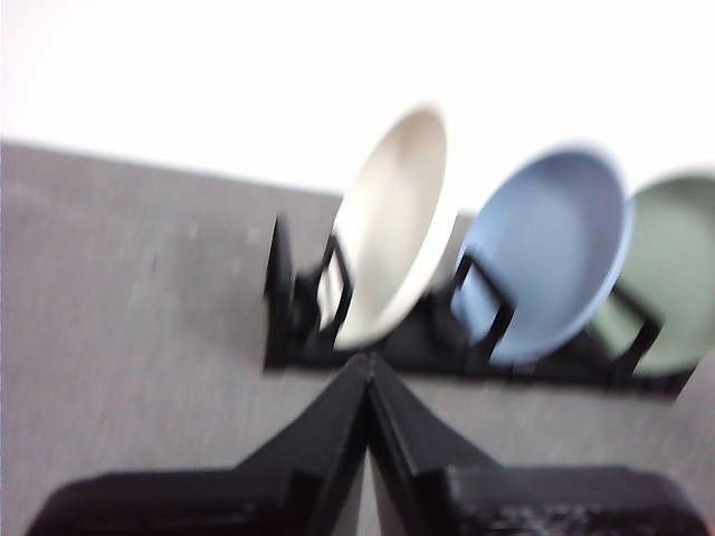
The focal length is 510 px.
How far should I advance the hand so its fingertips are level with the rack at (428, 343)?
31.0 centimeters in the pointing direction.
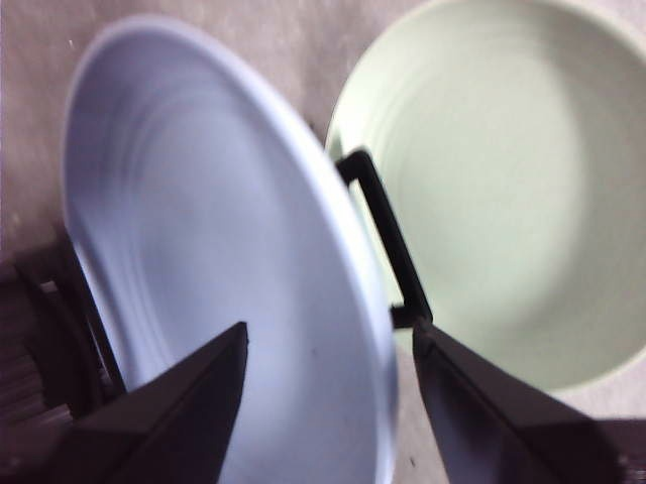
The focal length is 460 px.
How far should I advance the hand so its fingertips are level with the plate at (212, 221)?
6.5 centimeters in the pointing direction.
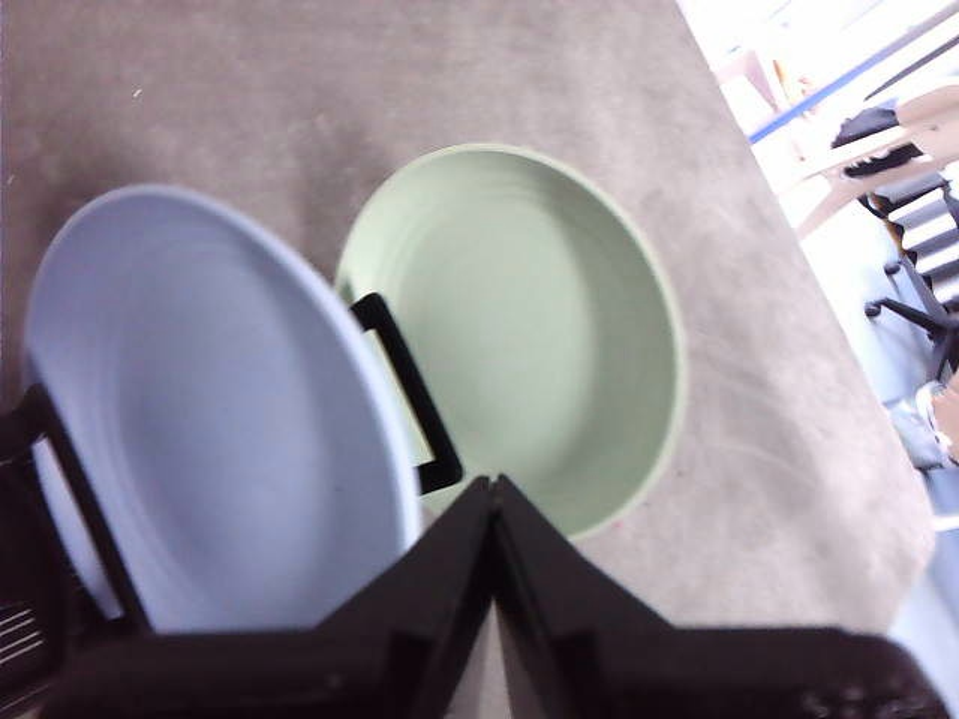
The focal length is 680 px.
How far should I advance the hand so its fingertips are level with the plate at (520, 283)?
22.4 centimeters in the pointing direction.
